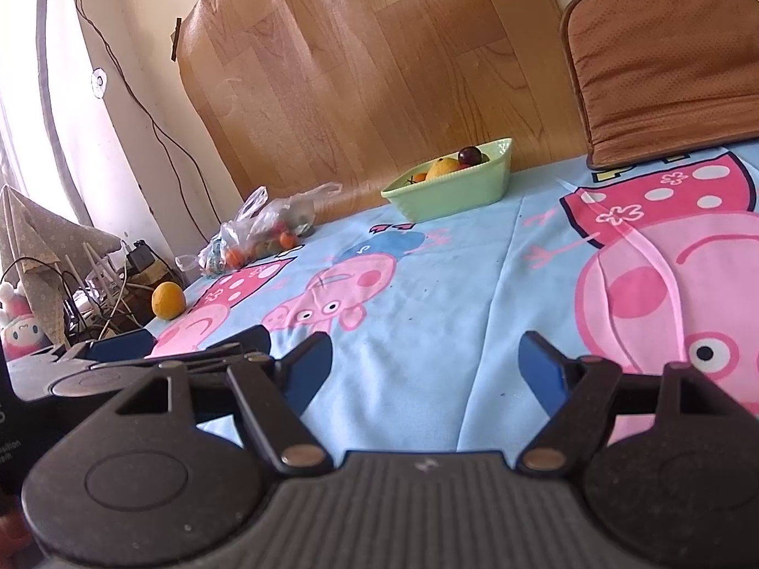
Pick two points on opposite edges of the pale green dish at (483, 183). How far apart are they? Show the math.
Real span ≈ 15.2 cm
Edges: (389, 201), (509, 167)
Apparent span = √((509 − 389)² + (201 − 167)²) = 125 px
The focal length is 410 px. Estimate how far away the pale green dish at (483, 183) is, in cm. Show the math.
Distance = focal length × real span / apparent span = 410 × 15.2 / 125 = 49.9 cm
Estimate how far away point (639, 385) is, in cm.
8.0
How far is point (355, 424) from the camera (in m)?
0.223
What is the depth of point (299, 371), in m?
0.104
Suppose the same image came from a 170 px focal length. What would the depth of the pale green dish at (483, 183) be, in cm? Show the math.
Distance = focal length × real span / apparent span = 170 × 15.2 / 125 = 20.7 cm
